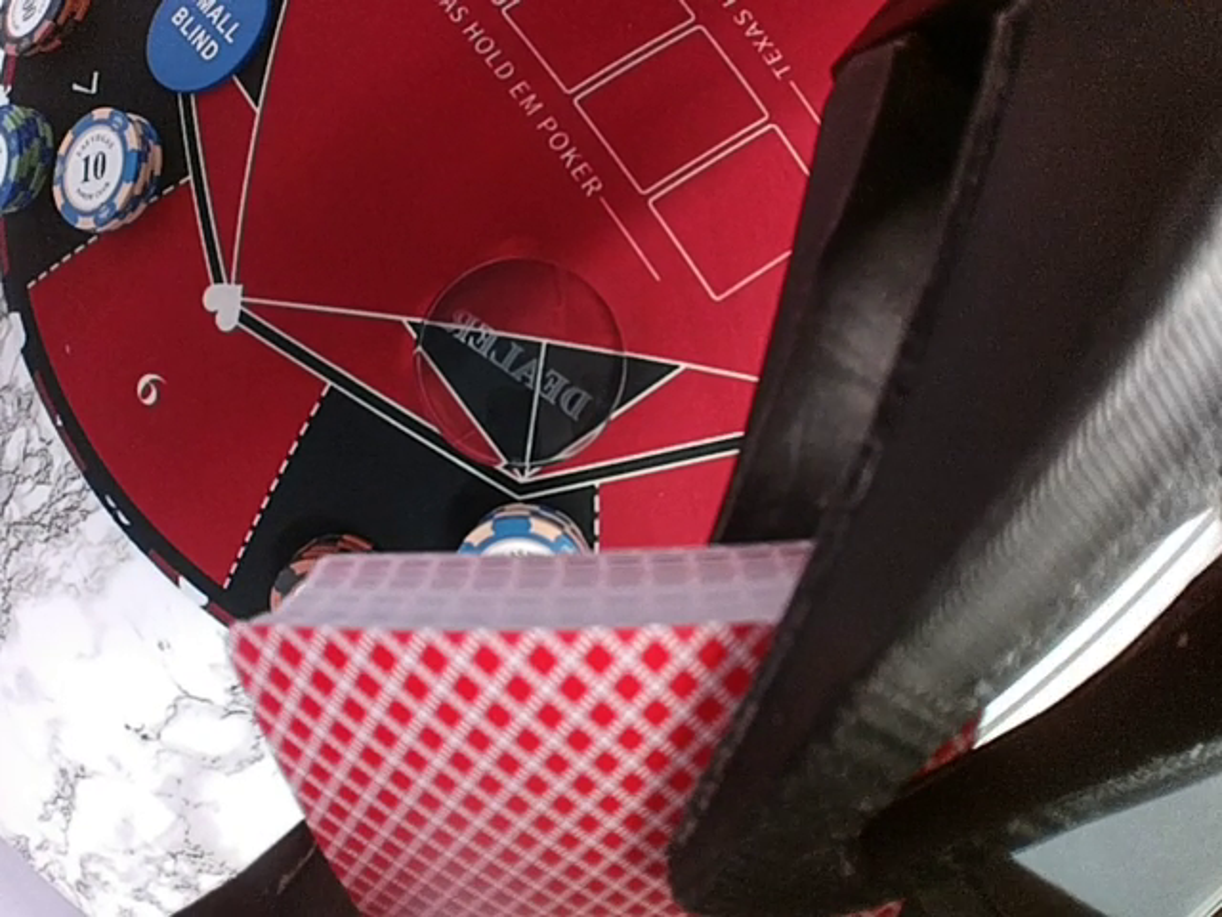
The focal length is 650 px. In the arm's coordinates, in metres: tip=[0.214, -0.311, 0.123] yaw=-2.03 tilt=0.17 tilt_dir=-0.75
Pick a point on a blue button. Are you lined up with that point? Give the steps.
Blue button: at (201, 39)
Going straight down, the gripper lands at: (610, 549)
Offset right in the image ≈ -0.128 m
Offset up in the image ≈ 0.175 m
Image right, in the arm's axes = (cos(yaw), sin(yaw)) = (cos(-2.03), sin(-2.03)) = (-0.443, -0.896)
Image up, in the arm's axes = (-sin(yaw), cos(yaw)) = (0.896, -0.443)
Move = offset right · image right + offset up · image up = -0.128 · (-0.443, -0.896) + 0.175 · (0.896, -0.443) = (0.214, 0.037) m
Goal = tip + move = (0.214, -0.311) + (0.214, 0.037) = (0.428, -0.274) m
Length of the move = √(0.214² + 0.037²) = 0.217 m
Lined up (within 0.02 m)? 0.217 ≥ 0.02, so no
